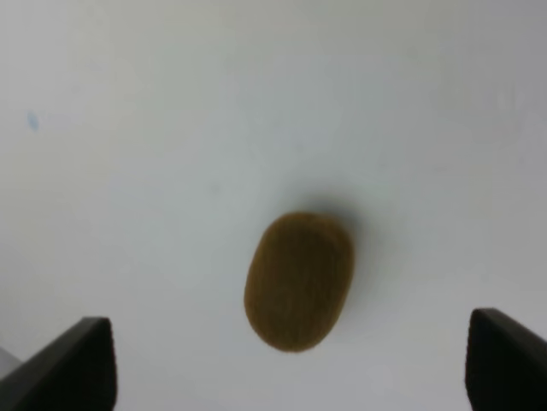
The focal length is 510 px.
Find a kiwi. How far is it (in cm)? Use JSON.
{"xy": [299, 281], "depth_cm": 24.8}
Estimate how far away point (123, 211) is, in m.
0.32
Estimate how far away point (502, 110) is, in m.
0.27
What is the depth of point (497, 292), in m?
0.29
